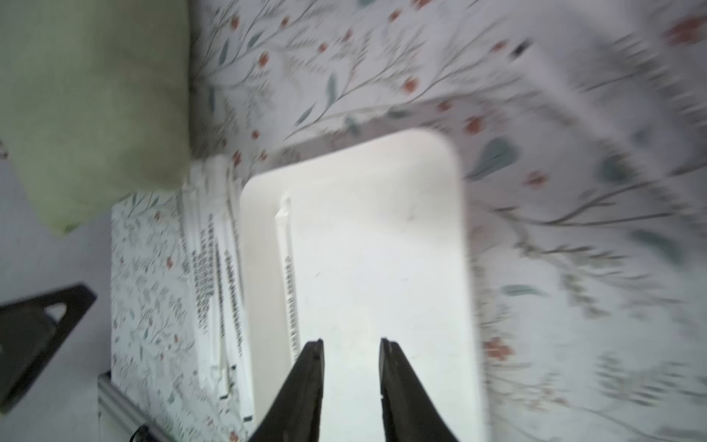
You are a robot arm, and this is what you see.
Q: how far are the fingertips from the floral cloth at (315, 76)? Tell me briefly.
=> Roughly 22.7 centimetres.
In which lateral direction, left or right, does the white tray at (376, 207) sit relative to the gripper? Tell me briefly.
=> Right, that's it.
Along the tool's pointing axis, how far past the tip is the white tray? Tell me briefly.
=> 12.0 centimetres in the pointing direction.
